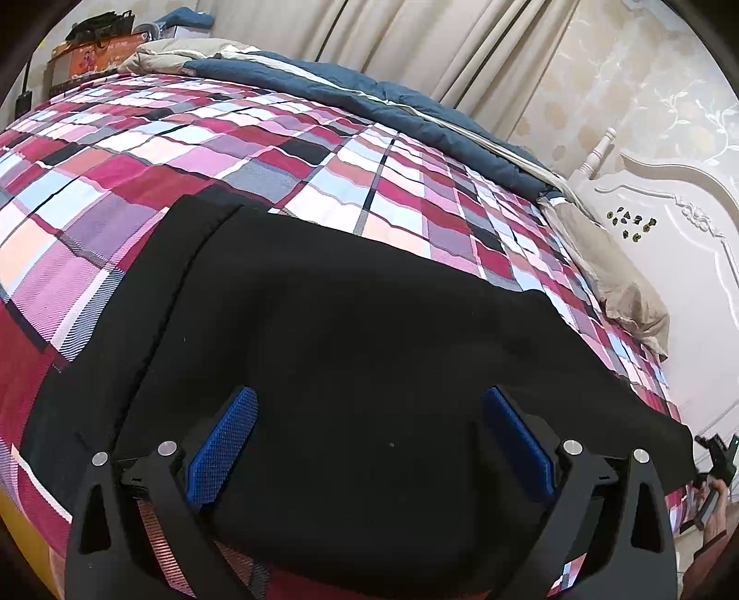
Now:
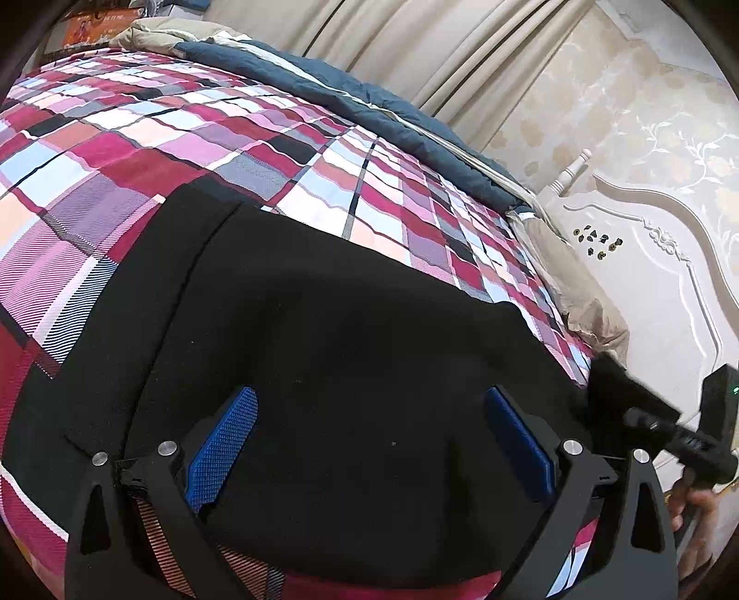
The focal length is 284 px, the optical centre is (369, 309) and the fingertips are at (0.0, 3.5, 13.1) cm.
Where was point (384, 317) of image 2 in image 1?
[389, 310]
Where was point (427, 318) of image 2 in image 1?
[440, 308]
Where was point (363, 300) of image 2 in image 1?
[364, 293]
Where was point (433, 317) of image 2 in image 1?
[447, 308]
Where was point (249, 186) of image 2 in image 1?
[257, 191]
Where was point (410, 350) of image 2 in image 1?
[420, 344]
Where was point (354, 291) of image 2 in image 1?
[354, 284]
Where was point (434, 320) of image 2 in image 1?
[449, 311]
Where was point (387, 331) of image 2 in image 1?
[392, 324]
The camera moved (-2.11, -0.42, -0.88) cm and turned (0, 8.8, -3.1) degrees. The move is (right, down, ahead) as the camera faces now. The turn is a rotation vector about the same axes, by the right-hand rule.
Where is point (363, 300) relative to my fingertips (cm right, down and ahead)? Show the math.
Match in image 1: (364, 293)
Lens distortion: small
With the camera's turn undone = (364, 293) rotated by (0, -8.8, 3.1) degrees = (321, 291)
Parallax in x = 321 - 363 = -42 px
Pixels from centre = 321 - 369 = -48 px
Depth = (focal length * move right - pixels from centre * move ahead) / parallax = (284 * (-2.11) - (-48) * (-0.88)) / (-42) = (-599.24 - 42.24) / (-42) = -641.48 / (-42) = 15.3 cm
Right of the camera = (x - centre x) * depth / focal length = (363 - 369) * 15.3 / 284 = -0.3 cm
Down from the camera = (y - centre y) * depth / focal length = (300 - 309) * 15.3 / 284 = -0.5 cm
Offset = (right, down, depth) - fingertips = (-0.3, -0.5, 15.3) - (0.0, 3.5, 13.1) = (-0.3, -4.0, 2.2) cm
Would closing now pinch that exact spot? no
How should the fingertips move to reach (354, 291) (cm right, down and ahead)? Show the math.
Match in image 1: (354, 284)
Lens distortion: small
With the camera's turn undone = (354, 284) rotated by (0, -8.8, 3.1) degrees = (311, 282)
Parallax in x = 311 - 354 = -43 px
Pixels from centre = 311 - 369 = -58 px
Depth = (focal length * move right - pixels from centre * move ahead) / parallax = (284 * (-2.11) - (-58) * (-0.88)) / (-43) = (-599.24 - 51.04) / (-43) = -650.28 / (-43) = 15.1 cm
Right of the camera = (x - centre x) * depth / focal length = (354 - 369) * 15.1 / 284 = -0.8 cm
Down from the camera = (y - centre y) * depth / focal length = (291 - 309) * 15.1 / 284 = -1.0 cm
Offset = (right, down, depth) - fingertips = (-0.8, -1.0, 15.1) - (0.0, 3.5, 13.1) = (-0.8, -4.5, 2.0) cm
Would closing now pinch that exact spot? no
